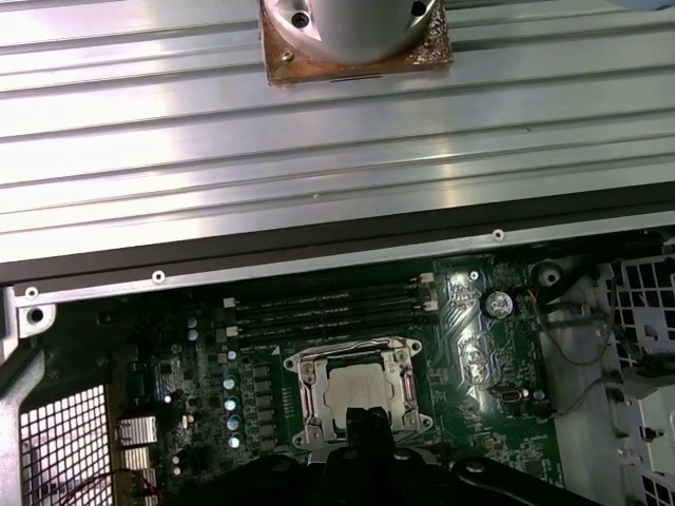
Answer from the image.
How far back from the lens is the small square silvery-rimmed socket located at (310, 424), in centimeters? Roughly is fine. 30 centimeters
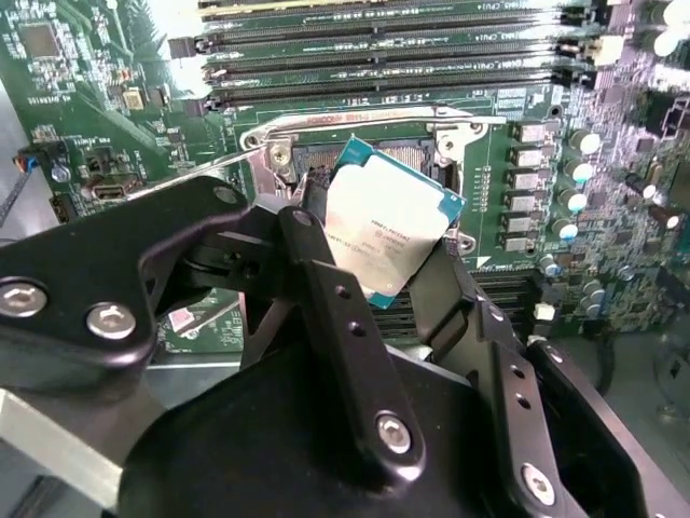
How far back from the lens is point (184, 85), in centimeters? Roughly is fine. 17 centimeters
